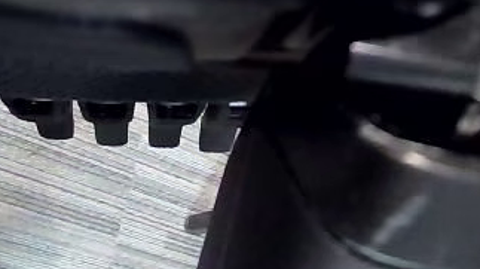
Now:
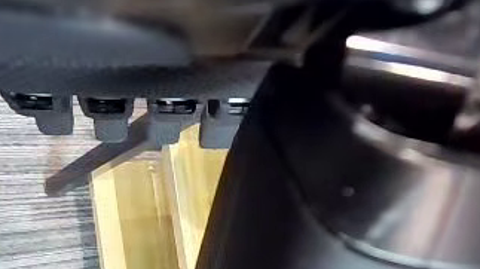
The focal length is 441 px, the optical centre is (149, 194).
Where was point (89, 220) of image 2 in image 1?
hidden
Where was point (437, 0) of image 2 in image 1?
moved
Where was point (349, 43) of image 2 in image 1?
moved
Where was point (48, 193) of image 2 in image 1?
[186, 228]
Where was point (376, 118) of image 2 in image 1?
on the gripper
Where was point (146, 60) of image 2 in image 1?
on the gripper
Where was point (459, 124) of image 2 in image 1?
on the gripper
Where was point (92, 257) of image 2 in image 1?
out of view
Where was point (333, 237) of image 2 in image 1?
on the gripper
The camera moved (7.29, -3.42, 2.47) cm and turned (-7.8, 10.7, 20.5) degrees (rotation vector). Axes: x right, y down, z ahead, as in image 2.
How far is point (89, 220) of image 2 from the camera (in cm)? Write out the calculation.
In image 1: hidden, so can't triangulate
Estimated depth: about 62.8 cm
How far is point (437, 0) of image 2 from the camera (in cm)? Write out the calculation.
In image 1: it moved, so can't triangulate
Estimated depth: about 4.5 cm
